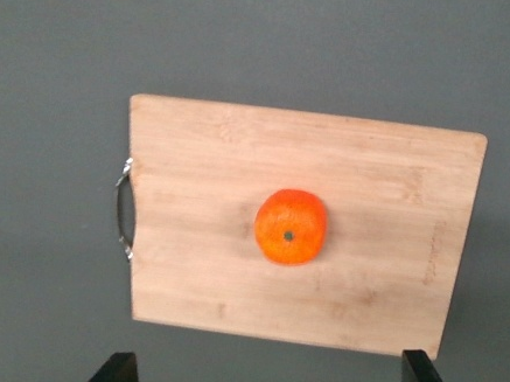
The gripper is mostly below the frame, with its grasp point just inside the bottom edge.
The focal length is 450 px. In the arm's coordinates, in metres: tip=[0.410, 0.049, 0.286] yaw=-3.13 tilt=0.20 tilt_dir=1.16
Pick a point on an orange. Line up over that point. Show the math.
Orange: pixel (292, 216)
Where the gripper would land: (310, 205)
Offset right in the picture ≈ -0.015 m
Offset up in the picture ≈ -0.006 m
Picture right, in the arm's axes = (cos(yaw), sin(yaw)) = (cos(-3.13), sin(-3.13)) = (-1.000, -0.012)
Picture up, in the arm's axes = (-sin(yaw), cos(yaw)) = (0.012, -1.000)
Move = offset right · picture right + offset up · picture up = -0.015 · (-1.000, -0.012) + (-0.006) · (0.012, -1.000) = (0.015, 0.006) m
Target = tip + move = (0.410, 0.049) + (0.015, 0.006) = (0.425, 0.055) m
Distance to move = √(0.015² + 0.006²) = 0.016 m
Already lined up (within 0.02 m)? 0.016 < 0.02, so yes
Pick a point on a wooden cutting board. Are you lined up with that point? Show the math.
Wooden cutting board: pixel (396, 183)
Where the gripper would land: (310, 205)
Offset right in the picture ≈ 0.078 m
Offset up in the picture ≈ 0.011 m
Picture right, in the arm's axes = (cos(yaw), sin(yaw)) = (cos(-3.13), sin(-3.13)) = (-1.000, -0.012)
Picture up, in the arm's axes = (-sin(yaw), cos(yaw)) = (0.012, -1.000)
Move = offset right · picture right + offset up · picture up = 0.078 · (-1.000, -0.012) + 0.011 · (0.012, -1.000) = (-0.078, -0.012) m
Target = tip + move = (0.410, 0.049) + (-0.078, -0.012) = (0.332, 0.037) m
Distance to move = √((-0.078)² + (-0.012)²) = 0.079 m
Lined up (within 0.02 m)? 0.079 ≥ 0.02, so no
